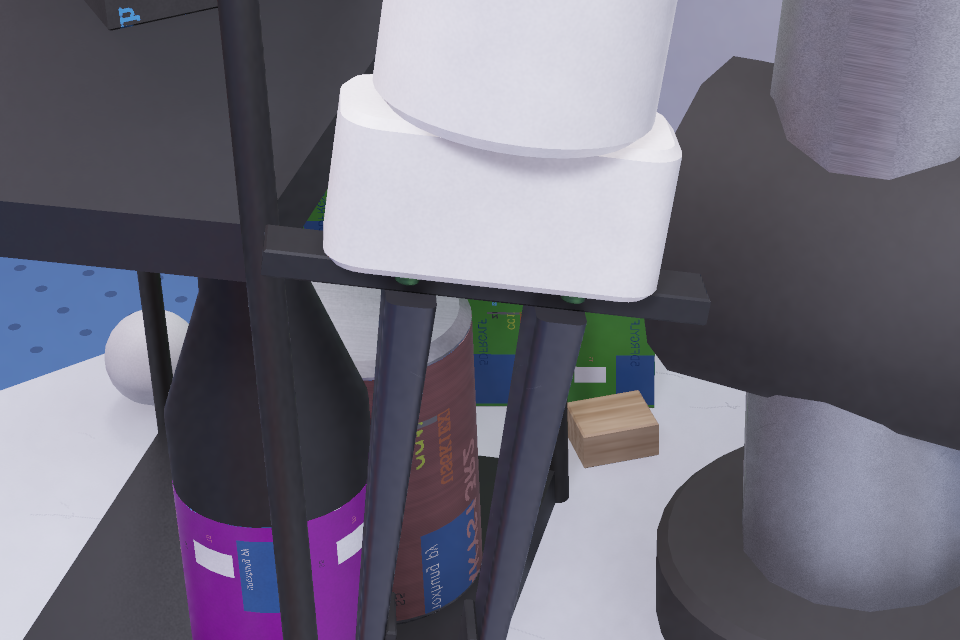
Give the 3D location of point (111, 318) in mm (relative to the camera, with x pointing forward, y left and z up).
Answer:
(2219, 358, 1)

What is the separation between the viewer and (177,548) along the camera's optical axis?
2.754ft

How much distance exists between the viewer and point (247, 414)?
64.1 centimetres

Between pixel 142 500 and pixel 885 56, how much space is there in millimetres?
344

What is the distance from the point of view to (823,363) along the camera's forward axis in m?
0.706

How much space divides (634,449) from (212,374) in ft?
0.965

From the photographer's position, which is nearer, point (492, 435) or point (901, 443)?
point (901, 443)

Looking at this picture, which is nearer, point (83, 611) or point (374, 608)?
point (374, 608)

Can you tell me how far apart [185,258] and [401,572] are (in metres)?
0.283

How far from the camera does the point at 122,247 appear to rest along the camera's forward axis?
0.522m

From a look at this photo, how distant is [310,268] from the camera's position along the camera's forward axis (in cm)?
46.3

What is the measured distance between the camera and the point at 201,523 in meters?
0.663

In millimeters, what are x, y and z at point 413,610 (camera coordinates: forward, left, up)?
(791, 23, -101)

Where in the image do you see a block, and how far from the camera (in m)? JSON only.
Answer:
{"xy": [612, 429], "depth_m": 0.894}

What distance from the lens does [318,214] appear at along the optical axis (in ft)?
2.942

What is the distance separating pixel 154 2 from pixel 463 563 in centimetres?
26.9

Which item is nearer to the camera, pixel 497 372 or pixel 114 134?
pixel 114 134

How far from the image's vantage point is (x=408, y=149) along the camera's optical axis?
17.53 inches
